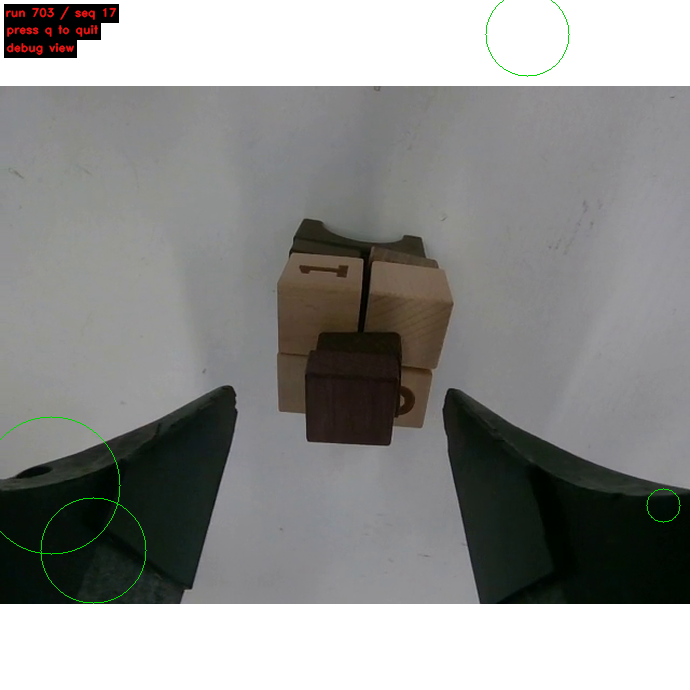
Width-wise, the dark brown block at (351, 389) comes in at 1.2in.
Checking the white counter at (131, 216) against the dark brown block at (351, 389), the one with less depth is the dark brown block.
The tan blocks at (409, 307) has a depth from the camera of 5.9in.
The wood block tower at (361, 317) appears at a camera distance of 6.2in.
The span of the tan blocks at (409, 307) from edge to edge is 1.2in.
